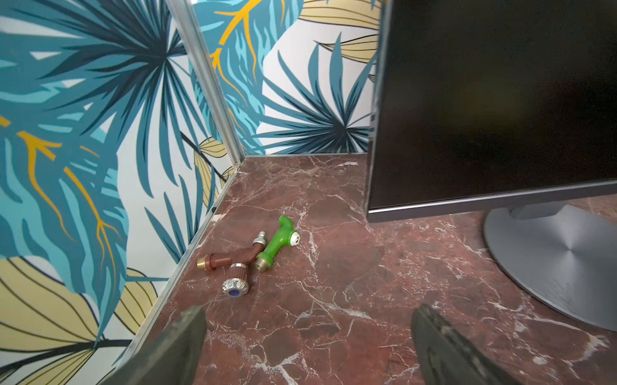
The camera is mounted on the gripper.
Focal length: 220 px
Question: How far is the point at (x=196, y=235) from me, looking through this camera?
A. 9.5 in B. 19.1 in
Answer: B

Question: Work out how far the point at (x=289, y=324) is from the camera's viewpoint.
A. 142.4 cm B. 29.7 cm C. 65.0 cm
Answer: B

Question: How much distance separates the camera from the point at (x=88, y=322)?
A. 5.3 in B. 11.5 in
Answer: B

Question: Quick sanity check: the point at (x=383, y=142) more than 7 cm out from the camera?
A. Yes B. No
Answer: A

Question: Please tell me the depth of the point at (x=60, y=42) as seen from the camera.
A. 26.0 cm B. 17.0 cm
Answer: A

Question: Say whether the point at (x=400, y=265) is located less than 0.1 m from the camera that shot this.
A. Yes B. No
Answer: B

